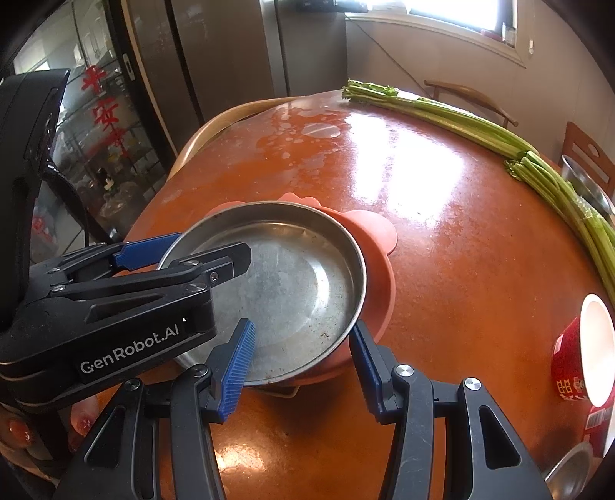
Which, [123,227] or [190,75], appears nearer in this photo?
[190,75]

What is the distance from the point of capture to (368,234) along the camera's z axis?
0.159 meters

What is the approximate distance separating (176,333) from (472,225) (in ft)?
0.884

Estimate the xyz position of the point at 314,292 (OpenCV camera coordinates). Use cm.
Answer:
(0.7, 1.8, 14.5)

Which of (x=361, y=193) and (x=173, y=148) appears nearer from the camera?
(x=361, y=193)

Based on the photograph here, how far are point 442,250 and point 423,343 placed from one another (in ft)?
0.298

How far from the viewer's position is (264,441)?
4.84 inches

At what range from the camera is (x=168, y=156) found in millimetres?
1358

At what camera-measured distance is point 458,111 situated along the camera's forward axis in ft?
0.975

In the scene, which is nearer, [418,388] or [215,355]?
[418,388]

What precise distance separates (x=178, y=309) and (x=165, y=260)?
0.101m

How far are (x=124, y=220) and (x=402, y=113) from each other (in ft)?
4.538

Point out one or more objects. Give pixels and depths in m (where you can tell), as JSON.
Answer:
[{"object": "red bowl", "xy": [580, 358]}, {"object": "pink plate", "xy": [379, 277], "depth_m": 0.144}]

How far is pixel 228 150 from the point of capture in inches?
12.56

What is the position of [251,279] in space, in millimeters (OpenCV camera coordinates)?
(-35, 10, 156)

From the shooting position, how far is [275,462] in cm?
11.4

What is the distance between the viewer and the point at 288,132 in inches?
13.20

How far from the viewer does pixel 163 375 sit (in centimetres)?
14.9
